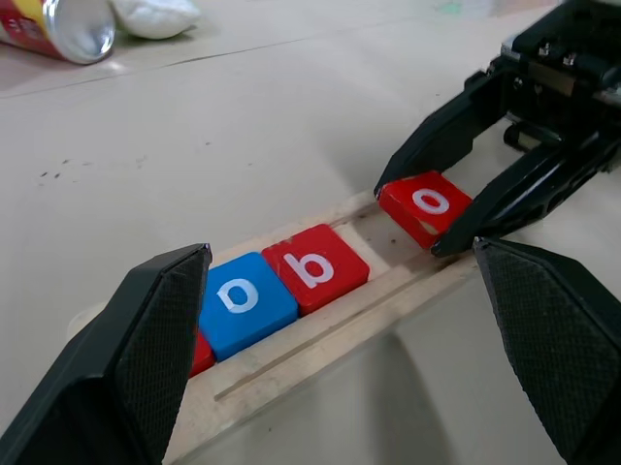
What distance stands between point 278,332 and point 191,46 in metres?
0.261

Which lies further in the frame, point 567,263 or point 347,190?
point 347,190

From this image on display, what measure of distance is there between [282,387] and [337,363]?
20mm

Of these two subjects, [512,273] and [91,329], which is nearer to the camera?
[91,329]

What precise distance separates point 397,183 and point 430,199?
0.61 inches

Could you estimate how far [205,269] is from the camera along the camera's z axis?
0.099m

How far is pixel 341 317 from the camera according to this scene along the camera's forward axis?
135 millimetres

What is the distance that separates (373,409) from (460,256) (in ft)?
0.247

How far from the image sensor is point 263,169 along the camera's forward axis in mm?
197

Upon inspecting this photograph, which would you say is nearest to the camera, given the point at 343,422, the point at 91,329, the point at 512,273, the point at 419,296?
the point at 91,329

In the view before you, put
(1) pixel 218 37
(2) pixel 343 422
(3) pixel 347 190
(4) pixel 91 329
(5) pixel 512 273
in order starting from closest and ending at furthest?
(4) pixel 91 329
(5) pixel 512 273
(2) pixel 343 422
(3) pixel 347 190
(1) pixel 218 37

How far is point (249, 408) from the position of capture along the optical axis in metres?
0.113

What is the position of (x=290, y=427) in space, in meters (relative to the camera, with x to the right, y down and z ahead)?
(-0.006, 0.058, 0.112)

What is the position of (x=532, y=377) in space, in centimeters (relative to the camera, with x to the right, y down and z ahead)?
(4.6, 3.0, 7.8)

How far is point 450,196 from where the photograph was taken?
0.521ft

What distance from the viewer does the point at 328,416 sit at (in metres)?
0.116

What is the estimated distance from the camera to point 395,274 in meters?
0.149

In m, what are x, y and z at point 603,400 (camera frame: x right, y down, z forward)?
(0.046, 0.027, 0.060)

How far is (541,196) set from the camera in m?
0.139

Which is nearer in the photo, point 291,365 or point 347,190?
point 291,365

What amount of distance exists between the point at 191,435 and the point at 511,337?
0.289ft

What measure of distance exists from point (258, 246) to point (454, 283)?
0.079 meters

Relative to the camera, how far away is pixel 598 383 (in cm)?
6.1
